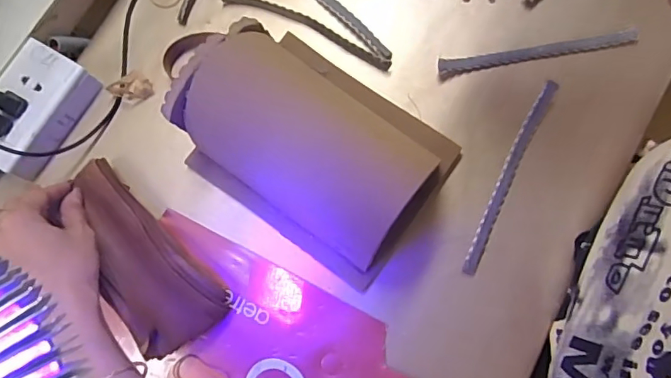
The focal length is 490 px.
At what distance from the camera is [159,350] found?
405 mm

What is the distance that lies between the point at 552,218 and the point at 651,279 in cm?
19.5

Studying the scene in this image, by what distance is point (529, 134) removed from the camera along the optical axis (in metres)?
0.45

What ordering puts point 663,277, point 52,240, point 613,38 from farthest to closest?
point 613,38 > point 52,240 > point 663,277

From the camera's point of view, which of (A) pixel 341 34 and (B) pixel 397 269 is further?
(A) pixel 341 34

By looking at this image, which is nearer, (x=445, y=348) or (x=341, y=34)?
(x=445, y=348)

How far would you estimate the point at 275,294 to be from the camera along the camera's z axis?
1.458 feet

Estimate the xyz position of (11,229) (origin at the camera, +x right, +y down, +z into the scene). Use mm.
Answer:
(-237, 30, 356)

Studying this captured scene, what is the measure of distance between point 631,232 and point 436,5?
0.994ft

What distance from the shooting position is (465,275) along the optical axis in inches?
17.16

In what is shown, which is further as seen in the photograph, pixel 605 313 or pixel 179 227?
pixel 179 227

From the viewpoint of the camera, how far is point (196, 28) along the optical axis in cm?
50.1

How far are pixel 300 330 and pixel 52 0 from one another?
397 mm

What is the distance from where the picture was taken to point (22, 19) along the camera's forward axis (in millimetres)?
477

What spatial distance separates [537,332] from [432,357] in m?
0.09

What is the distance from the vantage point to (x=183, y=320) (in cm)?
40.9

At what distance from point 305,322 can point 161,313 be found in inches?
4.85

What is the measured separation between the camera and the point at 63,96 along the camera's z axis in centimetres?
46.2

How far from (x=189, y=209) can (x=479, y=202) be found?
0.27 m

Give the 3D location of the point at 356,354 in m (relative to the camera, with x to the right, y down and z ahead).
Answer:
(0.019, 0.145, 0.430)

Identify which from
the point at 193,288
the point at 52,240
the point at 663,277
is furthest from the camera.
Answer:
the point at 193,288

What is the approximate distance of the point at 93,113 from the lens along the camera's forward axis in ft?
1.58

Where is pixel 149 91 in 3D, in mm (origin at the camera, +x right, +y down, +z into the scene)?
(-186, -98, 485)
